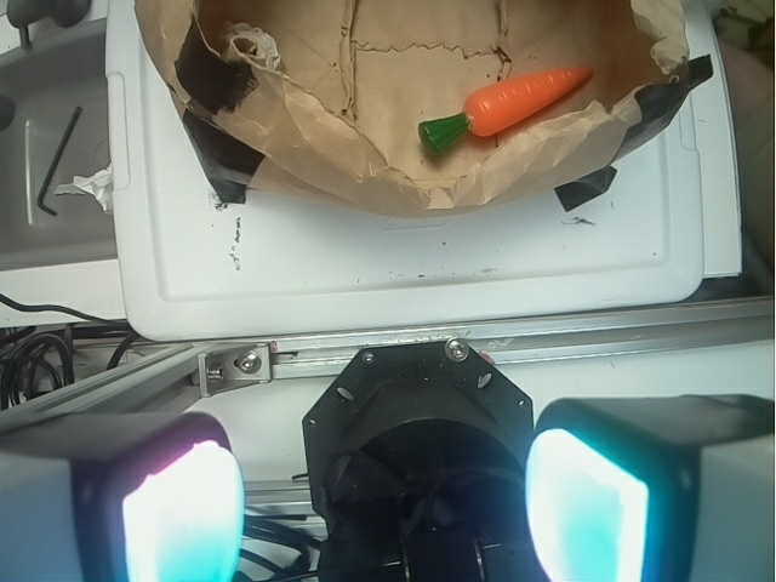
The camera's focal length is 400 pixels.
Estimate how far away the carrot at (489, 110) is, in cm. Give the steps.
Physical size ≈ 11.9 cm
Endpoints: (423, 144), (577, 67)
Apparent size = √((577 - 423)² + (144 - 67)²) = 172 px
Depth = focal length · physical size / apparent size = 400 · 11.9 / 172 = 27.7 cm
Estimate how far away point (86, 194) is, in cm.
28.7
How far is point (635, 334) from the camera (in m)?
0.278
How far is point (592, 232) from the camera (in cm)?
28.0
